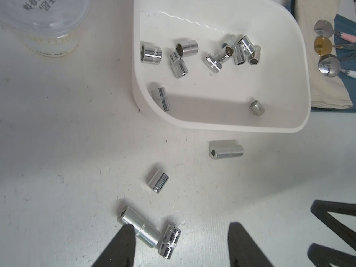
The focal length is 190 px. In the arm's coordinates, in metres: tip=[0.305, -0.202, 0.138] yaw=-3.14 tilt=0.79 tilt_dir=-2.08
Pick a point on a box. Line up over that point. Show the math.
Box: pixel (207, 16)
Going straight down, the gripper lands at: (119, 190)
Gap right in the image ~ 0.109 m
Gap up in the image ~ 0.222 m
Image right, in the arm's axes = (cos(yaw), sin(yaw)) = (cos(-3.14), sin(-3.14)) = (-1.000, -0.002)
Image up, in the arm's axes = (-sin(yaw), cos(yaw)) = (0.002, -1.000)
Move = gap right * image right + gap up * image up = 0.109 * (-1.000, -0.002) + 0.222 * (0.002, -1.000) = (-0.109, -0.222) m
New position = tip + move = (0.305, -0.202) + (-0.109, -0.222) = (0.196, -0.424) m
Distance to move = sqrt((-0.109)**2 + (-0.222)**2) = 0.247 m
Lined up before the move (within 0.02 m)? 0.247 >= 0.02, so no
